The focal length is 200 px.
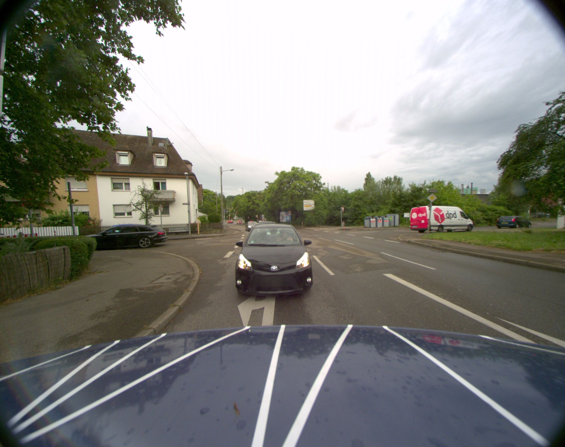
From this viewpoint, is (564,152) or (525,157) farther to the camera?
(525,157)

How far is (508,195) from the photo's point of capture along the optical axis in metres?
11.7

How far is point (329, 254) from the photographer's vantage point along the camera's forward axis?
954cm

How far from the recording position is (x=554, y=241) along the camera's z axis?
8.77m

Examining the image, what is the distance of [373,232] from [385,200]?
2179 centimetres

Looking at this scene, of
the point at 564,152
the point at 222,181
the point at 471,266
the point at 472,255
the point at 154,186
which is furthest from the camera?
the point at 222,181

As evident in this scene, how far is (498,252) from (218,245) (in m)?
14.6

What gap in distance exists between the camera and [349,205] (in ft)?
137

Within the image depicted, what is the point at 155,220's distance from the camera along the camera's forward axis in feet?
74.4

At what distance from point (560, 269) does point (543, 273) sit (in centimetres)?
34

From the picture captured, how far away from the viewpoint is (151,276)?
5.90 meters

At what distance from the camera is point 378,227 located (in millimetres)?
28859

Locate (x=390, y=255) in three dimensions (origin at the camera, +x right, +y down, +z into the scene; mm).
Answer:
(4902, 1361, 9108)

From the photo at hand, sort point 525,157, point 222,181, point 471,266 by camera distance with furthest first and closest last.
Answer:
1. point 222,181
2. point 525,157
3. point 471,266

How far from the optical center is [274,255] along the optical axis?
14.4 feet

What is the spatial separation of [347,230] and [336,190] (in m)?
28.4

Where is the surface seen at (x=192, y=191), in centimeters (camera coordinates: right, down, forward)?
(-1100, -414, 2384)

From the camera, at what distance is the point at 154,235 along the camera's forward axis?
1259 cm

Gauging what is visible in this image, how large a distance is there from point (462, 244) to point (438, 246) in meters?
1.35

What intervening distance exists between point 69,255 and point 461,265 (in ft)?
39.3

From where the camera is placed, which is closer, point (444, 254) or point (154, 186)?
point (444, 254)

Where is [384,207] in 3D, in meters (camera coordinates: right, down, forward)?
(19.44, -3.46, 38.25)

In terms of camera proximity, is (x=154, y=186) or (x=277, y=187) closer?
(x=154, y=186)
